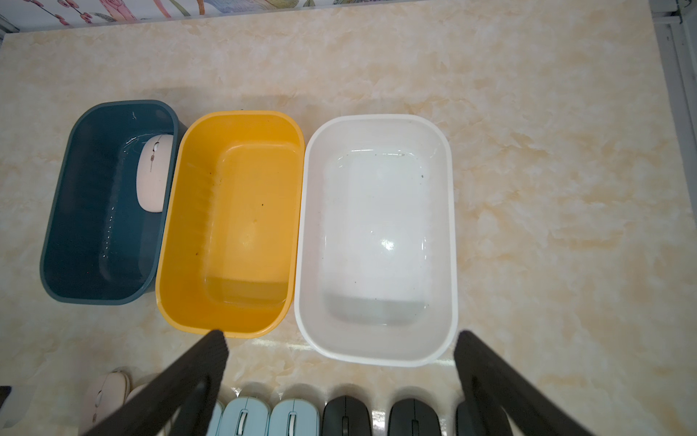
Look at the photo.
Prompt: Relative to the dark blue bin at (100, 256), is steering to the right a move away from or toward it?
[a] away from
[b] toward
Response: [a] away from

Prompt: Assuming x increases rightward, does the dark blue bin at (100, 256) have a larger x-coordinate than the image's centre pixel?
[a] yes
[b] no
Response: [b] no

